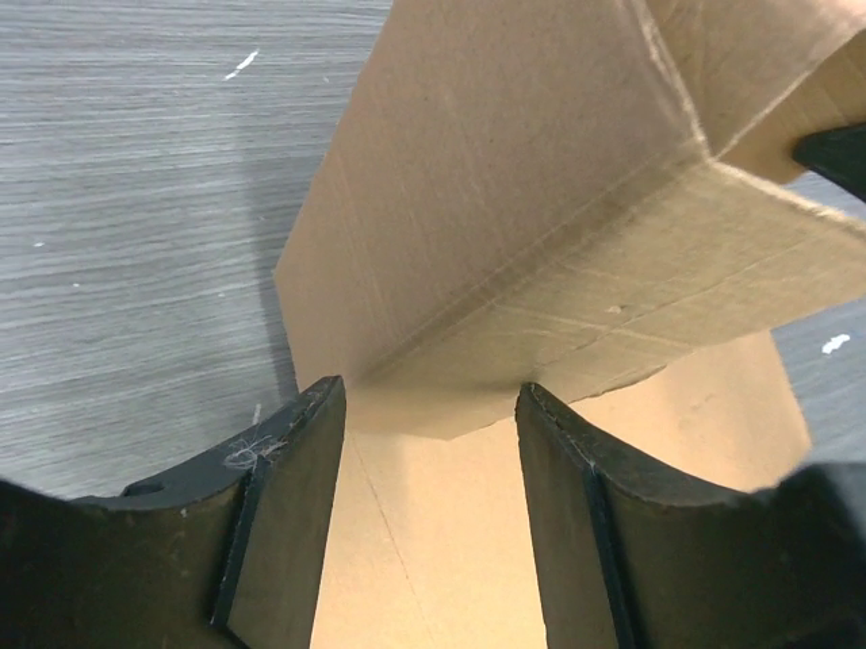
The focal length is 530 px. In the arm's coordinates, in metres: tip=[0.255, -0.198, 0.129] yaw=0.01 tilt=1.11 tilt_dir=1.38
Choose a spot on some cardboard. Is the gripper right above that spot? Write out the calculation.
Cardboard: at (531, 210)
Spot straight below the gripper: (419, 388)
Offset right in the image ≈ -0.002 m
Offset up in the image ≈ 0.030 m
Image right, in the arm's axes = (cos(yaw), sin(yaw)) = (cos(0.01), sin(0.01)) = (1.000, 0.010)
Image up, in the arm's axes = (-sin(yaw), cos(yaw)) = (-0.010, 1.000)
Move = offset right · image right + offset up · image up = -0.002 · (1.000, 0.010) + 0.030 · (-0.010, 1.000) = (-0.002, 0.030) m
New position = tip + move = (0.255, -0.198) + (-0.002, 0.030) = (0.253, -0.168) m
Distance to move = √((-0.002)² + 0.030²) = 0.030 m
Lined up (within 0.02 m)? 0.030 ≥ 0.02, so no
